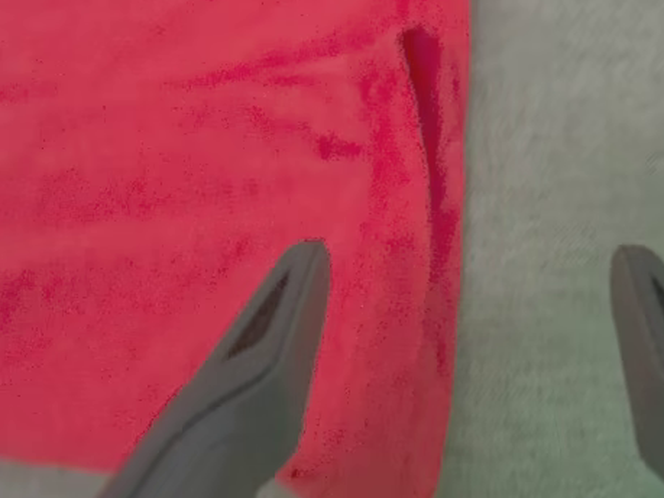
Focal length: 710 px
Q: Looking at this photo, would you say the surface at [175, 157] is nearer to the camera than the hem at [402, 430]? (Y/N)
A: N
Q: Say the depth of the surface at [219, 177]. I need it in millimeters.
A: around 176mm
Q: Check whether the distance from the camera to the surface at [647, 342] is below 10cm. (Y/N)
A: Y
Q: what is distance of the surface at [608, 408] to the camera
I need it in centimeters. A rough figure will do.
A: around 14cm
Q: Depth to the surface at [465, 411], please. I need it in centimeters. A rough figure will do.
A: around 15cm
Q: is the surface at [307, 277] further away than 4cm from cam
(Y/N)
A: Y
